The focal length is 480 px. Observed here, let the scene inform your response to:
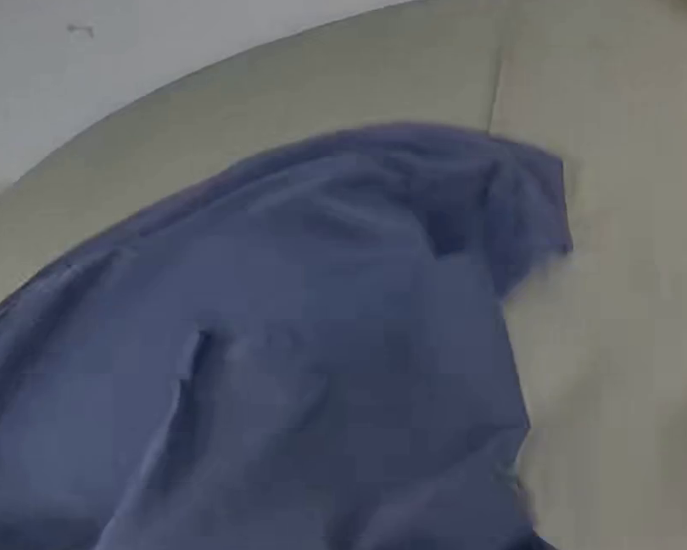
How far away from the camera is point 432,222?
0.263m

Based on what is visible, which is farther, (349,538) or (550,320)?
(550,320)

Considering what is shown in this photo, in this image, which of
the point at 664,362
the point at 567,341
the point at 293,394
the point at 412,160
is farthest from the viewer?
the point at 412,160

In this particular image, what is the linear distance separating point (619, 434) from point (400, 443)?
9.1 cm

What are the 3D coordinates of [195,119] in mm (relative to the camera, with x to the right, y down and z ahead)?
(-184, -185, 562)

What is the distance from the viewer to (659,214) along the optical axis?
0.227m

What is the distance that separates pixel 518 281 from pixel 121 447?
0.235 m

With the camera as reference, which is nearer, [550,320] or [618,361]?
[618,361]

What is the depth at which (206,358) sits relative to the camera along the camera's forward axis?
0.864 feet

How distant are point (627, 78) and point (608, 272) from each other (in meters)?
0.227

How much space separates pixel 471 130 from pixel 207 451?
268 millimetres

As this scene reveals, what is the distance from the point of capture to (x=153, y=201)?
450 millimetres

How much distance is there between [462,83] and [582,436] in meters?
0.325

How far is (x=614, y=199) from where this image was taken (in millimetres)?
245

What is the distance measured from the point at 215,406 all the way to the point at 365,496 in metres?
0.097

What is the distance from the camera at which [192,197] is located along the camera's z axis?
1.264 ft

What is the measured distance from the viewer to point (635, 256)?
214 mm

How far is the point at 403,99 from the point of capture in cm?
40.5

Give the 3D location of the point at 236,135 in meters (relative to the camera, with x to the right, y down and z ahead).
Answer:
(-0.111, -0.137, 0.474)

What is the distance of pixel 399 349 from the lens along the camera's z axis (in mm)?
219

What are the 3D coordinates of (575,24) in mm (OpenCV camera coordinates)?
(219, -282, 440)

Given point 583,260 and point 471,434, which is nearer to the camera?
point 471,434

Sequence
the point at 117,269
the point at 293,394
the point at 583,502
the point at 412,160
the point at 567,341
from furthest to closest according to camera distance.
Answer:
1. the point at 117,269
2. the point at 412,160
3. the point at 293,394
4. the point at 567,341
5. the point at 583,502
